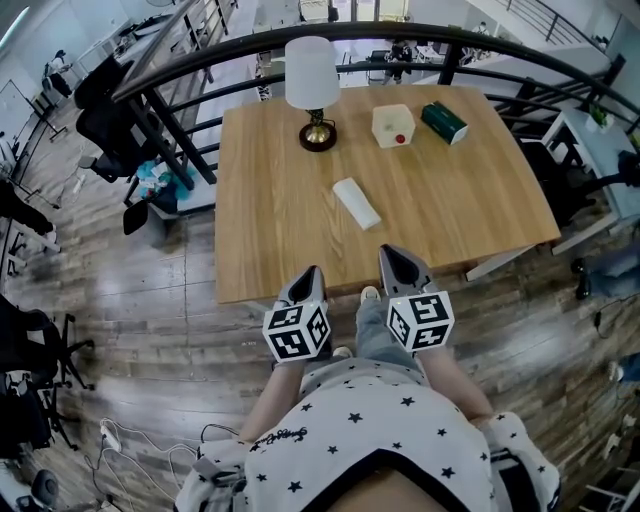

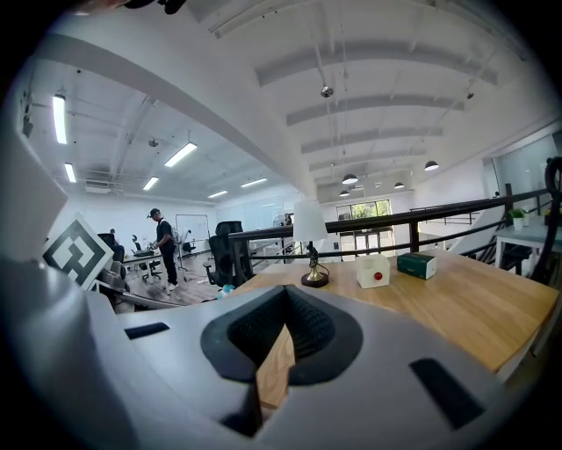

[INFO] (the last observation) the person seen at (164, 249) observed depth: 2.14 metres
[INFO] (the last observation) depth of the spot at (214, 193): 5.93 metres
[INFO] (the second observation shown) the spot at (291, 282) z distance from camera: 0.62 metres
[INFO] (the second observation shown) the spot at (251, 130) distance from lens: 1.62 metres
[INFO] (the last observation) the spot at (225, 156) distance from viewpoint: 4.13 metres
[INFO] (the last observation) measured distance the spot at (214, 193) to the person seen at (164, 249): 4.34 metres
